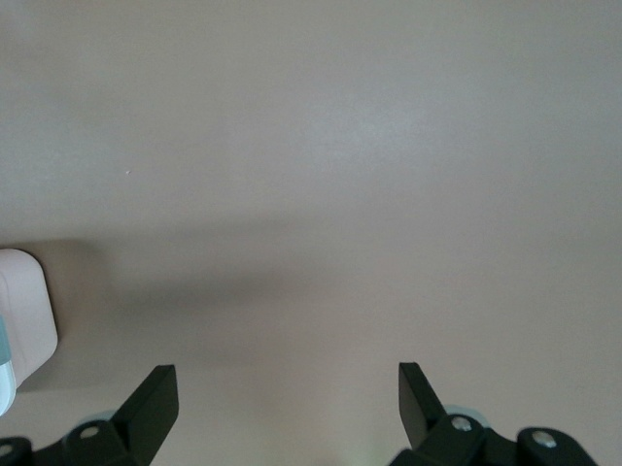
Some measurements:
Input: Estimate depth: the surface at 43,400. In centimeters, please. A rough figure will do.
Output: 65 centimetres
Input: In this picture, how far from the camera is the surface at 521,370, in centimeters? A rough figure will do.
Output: 65 centimetres
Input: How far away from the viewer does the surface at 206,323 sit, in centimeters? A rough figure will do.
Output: 63 centimetres
